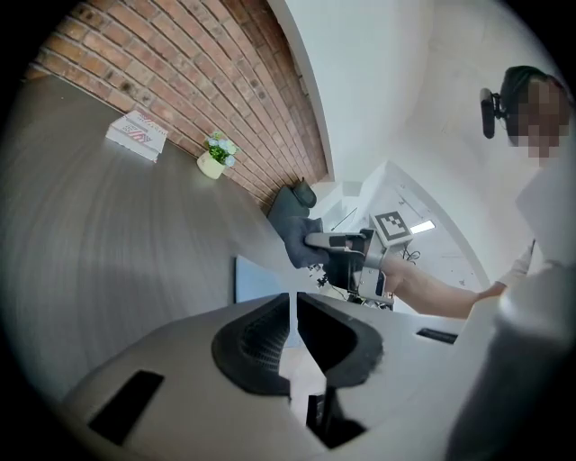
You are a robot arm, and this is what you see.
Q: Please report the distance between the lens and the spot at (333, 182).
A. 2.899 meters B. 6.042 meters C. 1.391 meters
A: C
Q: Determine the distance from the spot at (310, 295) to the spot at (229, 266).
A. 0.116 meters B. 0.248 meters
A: B
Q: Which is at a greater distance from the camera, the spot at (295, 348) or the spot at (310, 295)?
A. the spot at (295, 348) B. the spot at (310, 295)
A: A
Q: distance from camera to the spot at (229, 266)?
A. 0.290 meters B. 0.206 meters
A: A
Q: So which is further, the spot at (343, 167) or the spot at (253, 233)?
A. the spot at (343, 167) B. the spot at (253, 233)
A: A
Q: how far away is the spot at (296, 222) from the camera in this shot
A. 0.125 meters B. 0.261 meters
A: B
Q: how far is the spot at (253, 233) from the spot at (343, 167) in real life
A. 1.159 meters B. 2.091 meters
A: A
